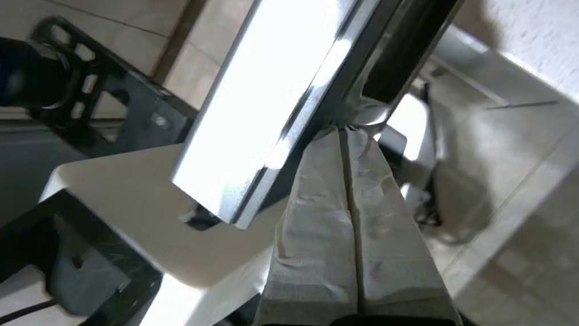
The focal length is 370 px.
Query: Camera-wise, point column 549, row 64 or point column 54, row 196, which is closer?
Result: point column 54, row 196
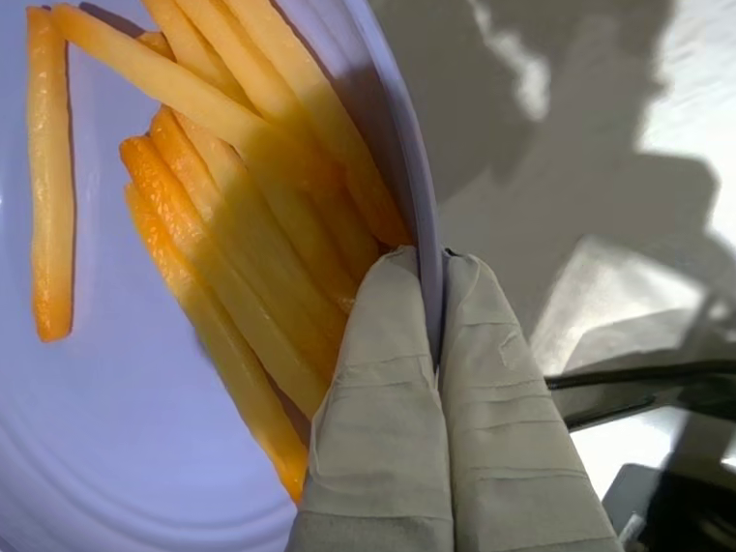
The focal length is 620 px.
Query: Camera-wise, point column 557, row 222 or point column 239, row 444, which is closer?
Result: point column 239, row 444
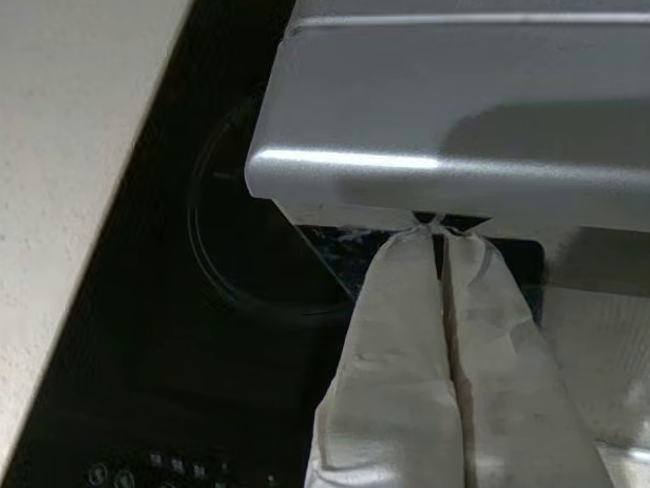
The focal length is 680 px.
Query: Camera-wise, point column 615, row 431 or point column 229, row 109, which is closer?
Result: point column 615, row 431
